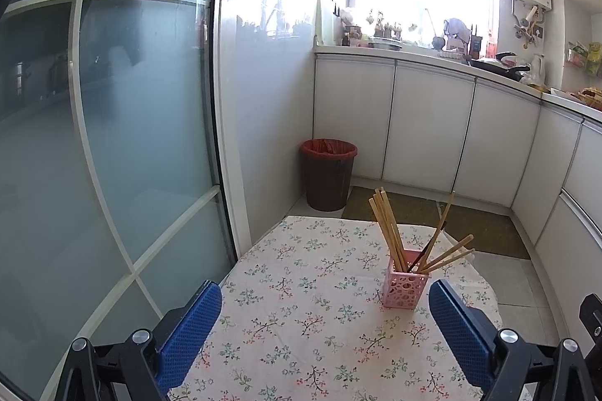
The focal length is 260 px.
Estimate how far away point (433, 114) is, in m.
1.119
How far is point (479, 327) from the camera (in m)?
0.068
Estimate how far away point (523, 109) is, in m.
0.936
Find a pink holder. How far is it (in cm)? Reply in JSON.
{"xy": [404, 288], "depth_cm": 44.9}
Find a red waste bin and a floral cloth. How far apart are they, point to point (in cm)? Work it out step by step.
Red waste bin: pixel (327, 161), depth ≈ 109.7 cm
Floral cloth: pixel (304, 357), depth ≈ 38.4 cm
Gap across the image ≈ 46.9 cm
Depth gap = 109.7 - 38.4 = 71.3 cm
Total distance = sqrt(gap across the image^2 + depth gap^2) = sqrt(46.9^2 + 71.3^2) = 85.3 cm
